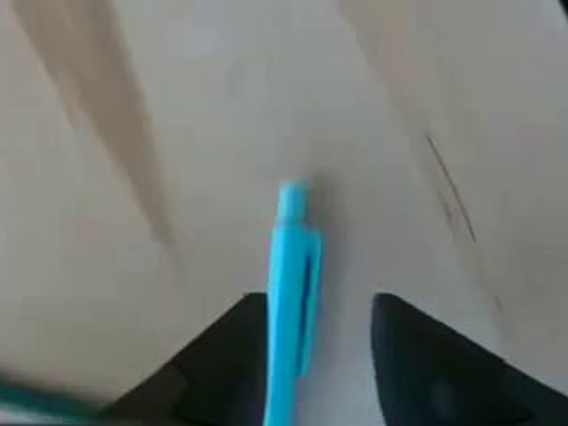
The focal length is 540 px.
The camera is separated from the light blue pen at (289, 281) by 14.0 centimetres.
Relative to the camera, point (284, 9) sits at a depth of 14.6 centimetres.
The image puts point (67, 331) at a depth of 15.2 centimetres.
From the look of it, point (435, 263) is 14.3 centimetres from the camera.
